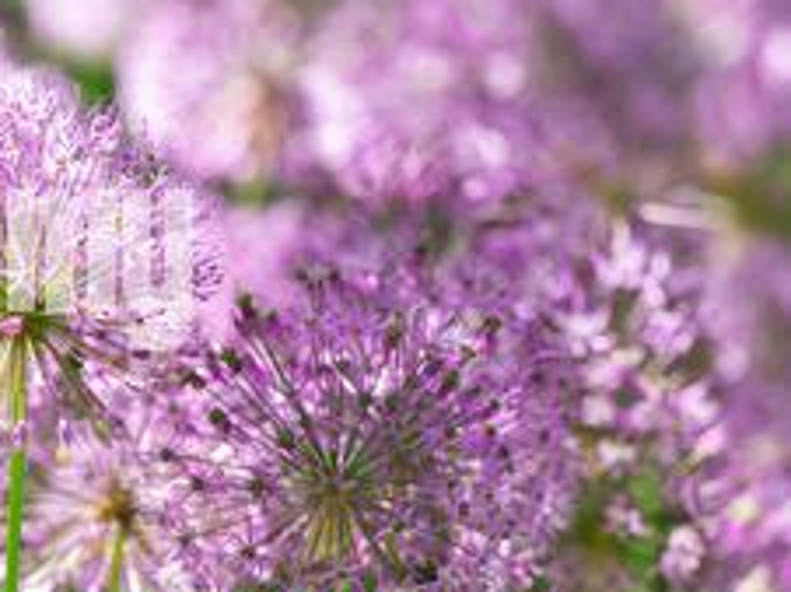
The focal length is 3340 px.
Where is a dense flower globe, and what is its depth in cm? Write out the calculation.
Location: (369, 464)
Edges: (180, 576), (558, 355)
Size in pixels = √((558 − 180)² + (576 − 355)²) = 438 px
Physical size ≈ 8.9 cm
Distance = focal length × physical size ÷ size in pixels = 3340 × 8.9 ÷ 438 = 67.9 cm
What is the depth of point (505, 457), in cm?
68.1
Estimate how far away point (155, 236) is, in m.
0.672
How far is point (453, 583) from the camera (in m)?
0.672
